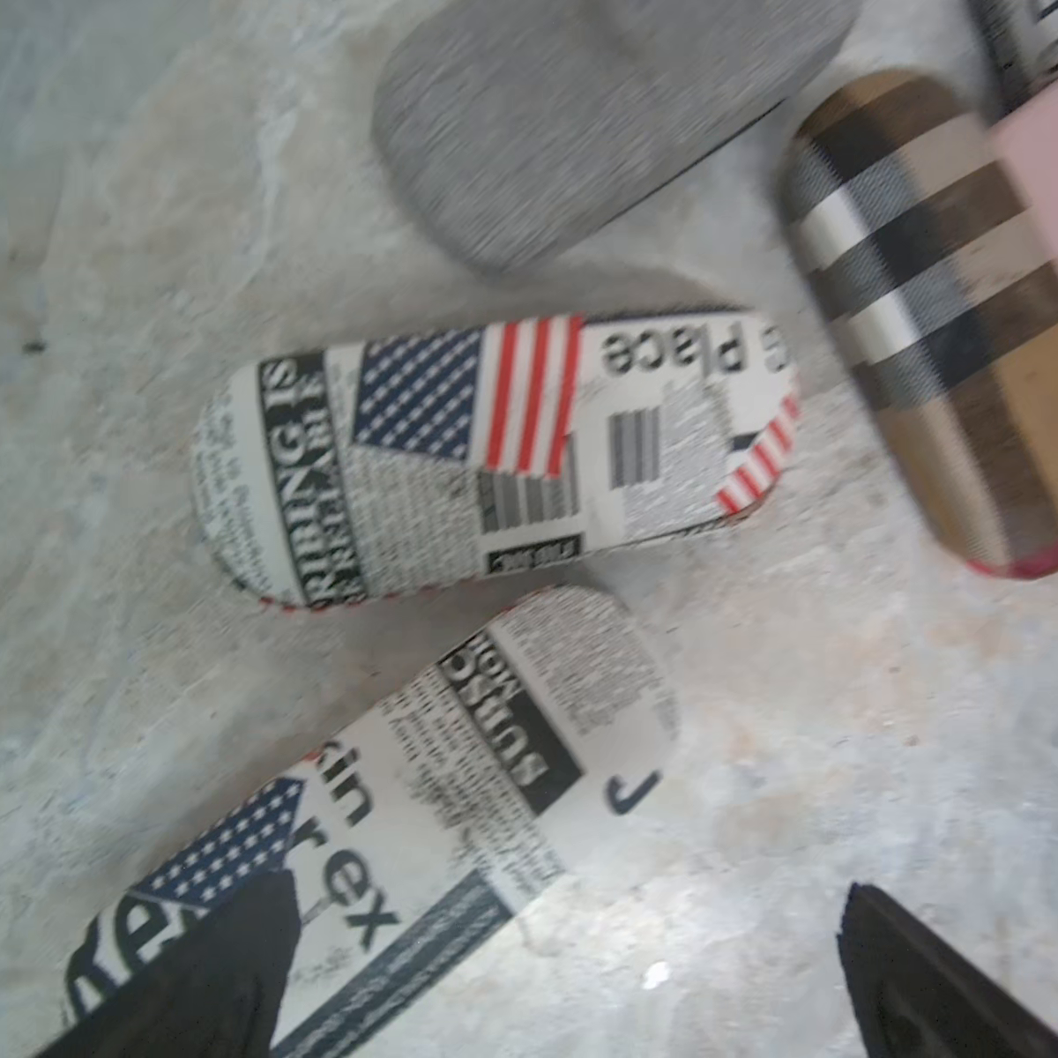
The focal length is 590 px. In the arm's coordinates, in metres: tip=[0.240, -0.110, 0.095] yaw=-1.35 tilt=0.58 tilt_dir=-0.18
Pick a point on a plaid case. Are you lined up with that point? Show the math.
Plaid case: pixel (961, 336)
Where the gripper would land: (529, 797)
Error right in the image ≈ 0.129 m
Error up in the image ≈ 0.114 m
Image right, in the arm's axes = (cos(yaw), sin(yaw)) = (cos(-1.35), sin(-1.35)) = (0.219, -0.976)
Image up, in the arm's axes = (-sin(yaw), cos(yaw)) = (0.976, 0.219)
Move = error right × image right + error up × image up = 0.129 × (0.219, -0.976) + 0.114 × (0.976, 0.219) = (0.140, -0.101) m
New position = tip + move = (0.240, -0.110) + (0.140, -0.101) = (0.380, -0.211) m
Distance to move = √(0.140² + (-0.101)²) = 0.173 m
Lined up (within 0.02 m)? 0.173 ≥ 0.02, so no
